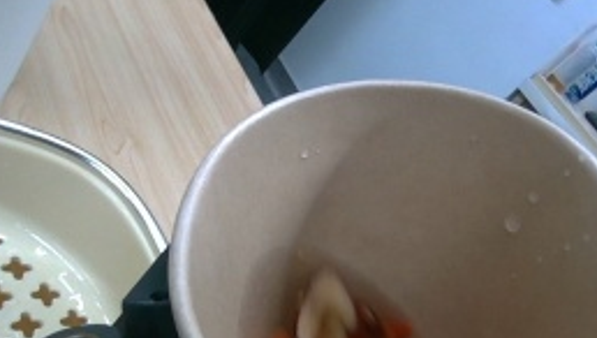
[request] Which has more distance from the camera: the spot at (461, 149) or the spot at (21, 153)? Reply in plain English.
[reply] As for the spot at (21, 153) and the spot at (461, 149), the farther away is the spot at (21, 153).
[request] Which has more distance from the camera: the spot at (378, 179) or the spot at (119, 241)? Reply in plain English.
[reply] As for the spot at (119, 241) and the spot at (378, 179), the farther away is the spot at (119, 241).
[request] Which has more distance from the camera: the spot at (260, 82) or the spot at (542, 63)? Reply in plain English.
[reply] As for the spot at (542, 63) and the spot at (260, 82), the farther away is the spot at (260, 82).
[request] Camera distance of the spot at (537, 244)? Reply in plain English.
[reply] The camera is separated from the spot at (537, 244) by 0.090m.
[request] How far is the spot at (537, 244) to the spot at (542, 63)? Reply in plain English.
[reply] In the real scene, the spot at (537, 244) and the spot at (542, 63) are separated by 1.414m, point to point.
[request] Any idea how far the spot at (260, 82) is from the spot at (461, 149)? Reply in plain English.
[reply] The Euclidean distance from the spot at (260, 82) to the spot at (461, 149) measures 1.774m.
